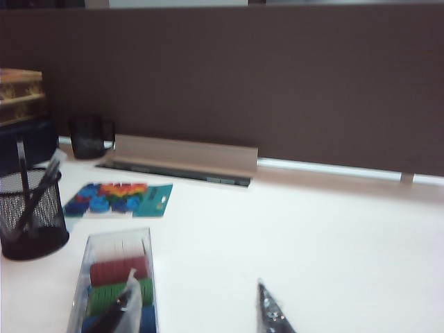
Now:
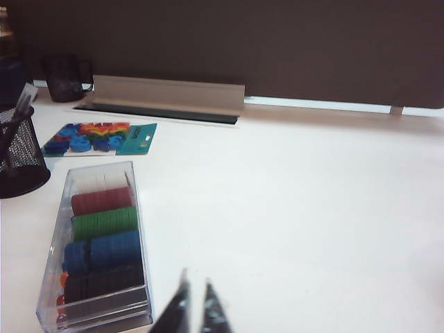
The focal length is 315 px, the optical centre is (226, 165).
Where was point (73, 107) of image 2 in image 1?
[94, 165]
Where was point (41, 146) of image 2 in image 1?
[63, 207]
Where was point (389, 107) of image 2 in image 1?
[400, 174]
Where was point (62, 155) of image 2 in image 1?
[82, 216]
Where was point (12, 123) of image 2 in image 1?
[40, 188]
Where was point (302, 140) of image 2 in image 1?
[314, 206]
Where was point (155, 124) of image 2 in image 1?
[171, 185]
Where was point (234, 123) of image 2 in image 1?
[247, 185]
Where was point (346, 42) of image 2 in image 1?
[355, 113]
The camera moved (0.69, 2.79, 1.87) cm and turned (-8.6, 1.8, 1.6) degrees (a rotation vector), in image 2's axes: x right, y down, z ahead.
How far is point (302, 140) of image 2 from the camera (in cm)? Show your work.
In image 1: (314, 206)
Lens distortion: small
Corrected for the turn = (314, 206) rotated by (8.6, -1.8, -1.6) degrees = (303, 156)
Shift in y = 156 − 140 = 16 px
Pixels from centre = 156 − 165 = -9 px
Depth = (focal length × move down − pixels from centre × move ahead) / shift = (315 × 2.79 − (-9) × 1.87) / 16 = (878.85 − (-16.83)) / 16 = 895.68 / 16 = 56.0 cm
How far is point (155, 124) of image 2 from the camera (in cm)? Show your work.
In image 1: (171, 185)
Lens distortion: small
Corrected for the turn = (171, 185) rotated by (8.6, -1.8, -1.6) degrees = (161, 139)
Shift in y = 139 − 124 = 15 px
Pixels from centre = 139 − 165 = -26 px
Depth = (focal length × move down − pixels from centre × move ahead) / shift = (315 × 2.79 − (-26) × 1.87) / 15 = (878.85 − (-48.62)) / 15 = 927.47 / 15 = 61.8 cm
